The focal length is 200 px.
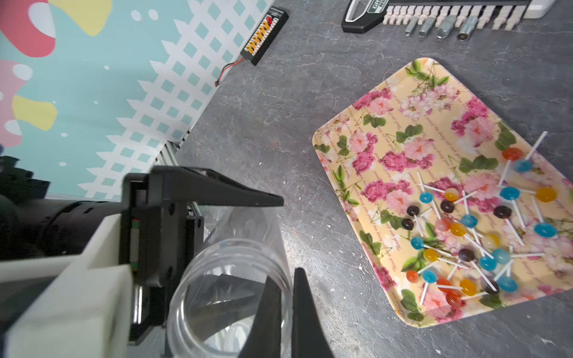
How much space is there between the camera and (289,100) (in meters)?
0.453

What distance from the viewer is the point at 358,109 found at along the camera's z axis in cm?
35.5

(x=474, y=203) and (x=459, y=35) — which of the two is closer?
(x=474, y=203)

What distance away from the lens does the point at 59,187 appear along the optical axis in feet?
1.920

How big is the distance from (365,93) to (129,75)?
0.601 metres

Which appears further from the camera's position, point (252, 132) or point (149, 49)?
point (149, 49)

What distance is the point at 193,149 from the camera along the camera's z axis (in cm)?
60.4

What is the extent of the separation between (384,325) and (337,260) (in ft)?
0.304

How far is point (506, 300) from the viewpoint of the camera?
210 mm

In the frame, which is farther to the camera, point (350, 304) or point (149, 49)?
point (149, 49)

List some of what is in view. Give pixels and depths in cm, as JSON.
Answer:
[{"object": "candies", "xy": [469, 221], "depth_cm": 23.7}, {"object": "tray", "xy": [387, 124], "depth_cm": 32.4}]

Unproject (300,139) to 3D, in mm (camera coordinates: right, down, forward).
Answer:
(38, -65, 411)

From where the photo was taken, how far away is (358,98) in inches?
14.46

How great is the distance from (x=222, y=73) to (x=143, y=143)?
0.335 m

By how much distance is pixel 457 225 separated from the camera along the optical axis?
0.242 metres

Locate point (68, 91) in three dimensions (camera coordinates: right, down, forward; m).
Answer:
(-0.524, -0.188, 0.491)

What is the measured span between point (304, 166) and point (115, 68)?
1.794 feet

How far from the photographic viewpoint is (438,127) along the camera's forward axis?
11.27 inches
